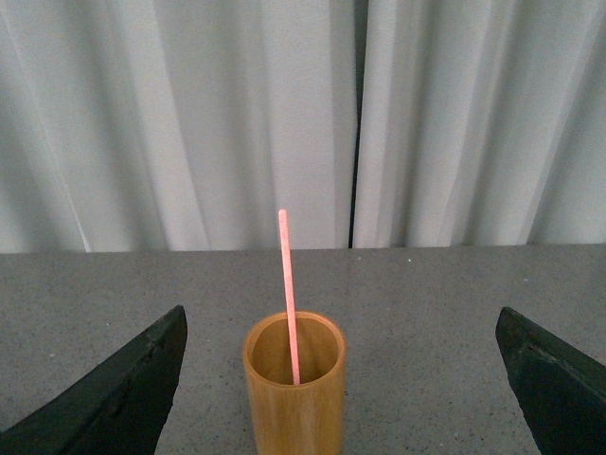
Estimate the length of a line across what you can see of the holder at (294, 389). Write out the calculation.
Real size ≈ 7.1 cm
Edge pixels: (247, 382), (344, 382)
Size in pixels = 344 - 247 = 97 px
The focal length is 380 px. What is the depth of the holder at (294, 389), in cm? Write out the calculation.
Distance from the camera = focal length * real size / size in pixels = 380 * 7.1 / 97 = 27.8 cm
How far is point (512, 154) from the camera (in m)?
0.59
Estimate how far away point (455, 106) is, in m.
0.53
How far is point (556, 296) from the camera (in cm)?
53.5
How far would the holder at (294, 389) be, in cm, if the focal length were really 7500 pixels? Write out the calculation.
Distance from the camera = focal length * real size / size in pixels = 7500 * 7.1 / 97 = 549.0 cm
